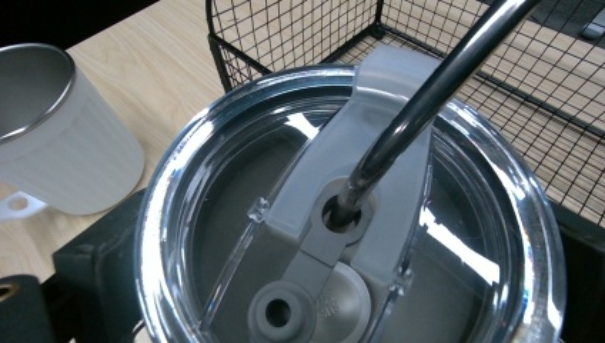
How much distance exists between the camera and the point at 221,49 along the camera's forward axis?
211mm

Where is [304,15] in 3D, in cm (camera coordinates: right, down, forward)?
(0.3, -18.9, 37.5)

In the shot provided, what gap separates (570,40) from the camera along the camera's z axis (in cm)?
32.7

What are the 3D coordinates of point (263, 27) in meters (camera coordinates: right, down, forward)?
(-0.046, -0.170, 0.366)

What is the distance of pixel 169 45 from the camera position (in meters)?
0.358

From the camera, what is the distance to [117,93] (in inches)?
12.68

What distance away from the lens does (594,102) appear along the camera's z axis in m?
0.283

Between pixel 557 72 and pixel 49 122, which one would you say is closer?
pixel 49 122

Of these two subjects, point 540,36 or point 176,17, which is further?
point 176,17

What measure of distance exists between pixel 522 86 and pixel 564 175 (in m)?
0.098

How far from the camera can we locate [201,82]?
324 mm

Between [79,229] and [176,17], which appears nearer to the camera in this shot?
[79,229]

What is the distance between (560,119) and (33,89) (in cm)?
42.2

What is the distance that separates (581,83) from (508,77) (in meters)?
0.065

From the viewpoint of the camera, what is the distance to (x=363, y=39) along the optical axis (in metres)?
0.343

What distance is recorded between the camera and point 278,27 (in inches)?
14.37

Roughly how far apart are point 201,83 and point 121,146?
11.8 centimetres

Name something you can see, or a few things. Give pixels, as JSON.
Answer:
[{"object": "lidded tumbler", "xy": [350, 215]}]
